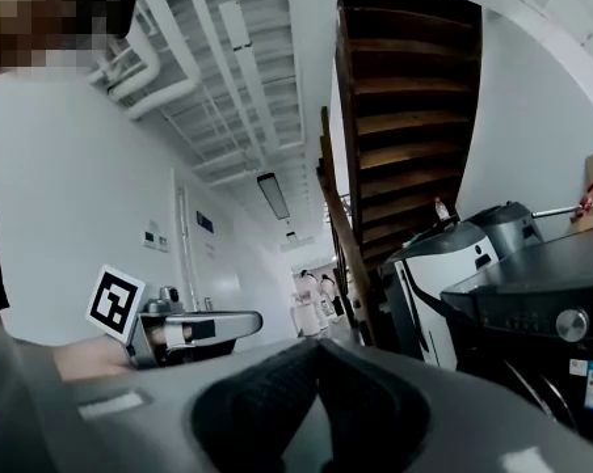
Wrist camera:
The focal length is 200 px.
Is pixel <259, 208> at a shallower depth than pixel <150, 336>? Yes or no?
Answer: No
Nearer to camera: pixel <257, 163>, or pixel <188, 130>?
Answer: pixel <188, 130>
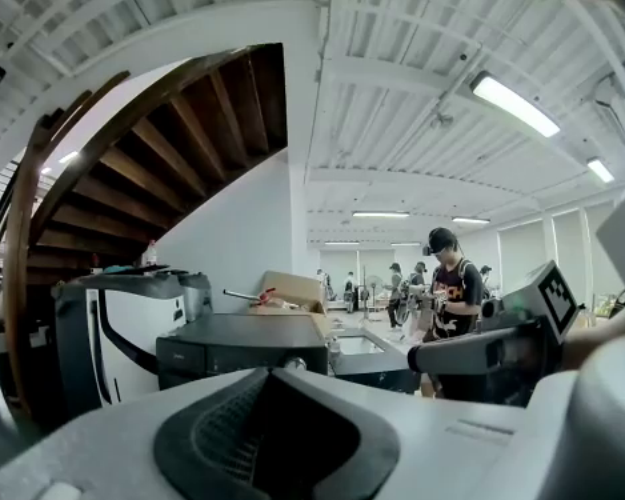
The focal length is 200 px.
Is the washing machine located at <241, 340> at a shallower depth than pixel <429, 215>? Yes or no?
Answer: Yes
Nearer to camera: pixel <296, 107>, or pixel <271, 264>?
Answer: pixel <296, 107>
